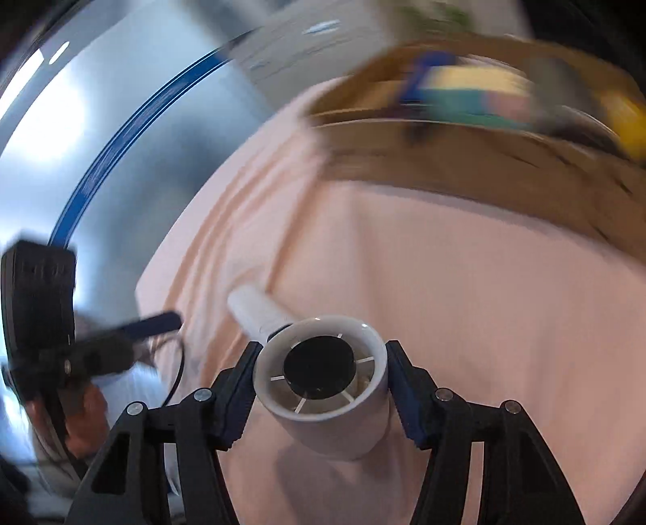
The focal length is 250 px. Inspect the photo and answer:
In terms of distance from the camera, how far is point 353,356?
0.096 metres

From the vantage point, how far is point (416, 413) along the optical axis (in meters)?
0.068

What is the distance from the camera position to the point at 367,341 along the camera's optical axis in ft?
0.341

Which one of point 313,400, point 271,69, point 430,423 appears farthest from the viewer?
point 271,69

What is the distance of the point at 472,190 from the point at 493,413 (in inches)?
6.13

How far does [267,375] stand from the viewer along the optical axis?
0.310ft

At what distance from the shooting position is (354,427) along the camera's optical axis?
90 mm

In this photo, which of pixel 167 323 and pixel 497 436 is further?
pixel 167 323

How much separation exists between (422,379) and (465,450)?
0.035 meters

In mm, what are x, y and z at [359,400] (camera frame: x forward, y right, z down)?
(83, 14, 44)

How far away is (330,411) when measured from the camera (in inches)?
3.41

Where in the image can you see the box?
(464, 162)

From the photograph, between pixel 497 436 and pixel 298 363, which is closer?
pixel 497 436

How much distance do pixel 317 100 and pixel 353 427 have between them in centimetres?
28.8

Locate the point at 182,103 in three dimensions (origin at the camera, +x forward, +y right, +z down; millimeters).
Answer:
(1045, -843, -1057)

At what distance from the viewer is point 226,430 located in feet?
0.202

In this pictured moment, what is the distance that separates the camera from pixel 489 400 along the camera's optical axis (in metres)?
0.100

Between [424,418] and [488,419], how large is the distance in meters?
0.023
